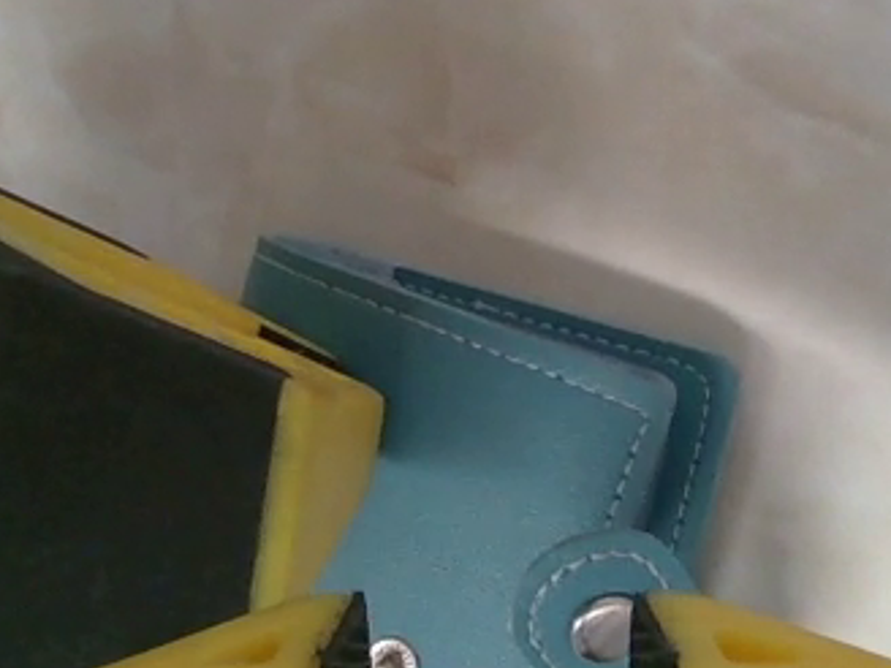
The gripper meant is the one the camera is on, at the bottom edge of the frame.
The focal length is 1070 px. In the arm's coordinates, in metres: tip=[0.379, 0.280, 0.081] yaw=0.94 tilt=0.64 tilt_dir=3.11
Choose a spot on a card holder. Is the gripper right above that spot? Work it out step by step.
Card holder: pixel (552, 446)
Spot straight below the gripper: (653, 528)
Gap right in the image ~ -0.014 m
Gap up in the image ~ 0.011 m
Image right, in the arm's axes = (cos(yaw), sin(yaw)) = (cos(0.94), sin(0.94)) = (0.590, 0.808)
Image up, in the arm's axes = (-sin(yaw), cos(yaw)) = (-0.808, 0.590)
Move = gap right * image right + gap up * image up = -0.014 * (0.590, 0.808) + 0.011 * (-0.808, 0.590) = (-0.017, -0.005) m
Target = tip + move = (0.379, 0.280) + (-0.017, -0.005) = (0.362, 0.275) m
Length of the move = sqrt((-0.017)**2 + (-0.005)**2) = 0.018 m
Lined up (within 0.02 m)? 0.018 < 0.02, so yes
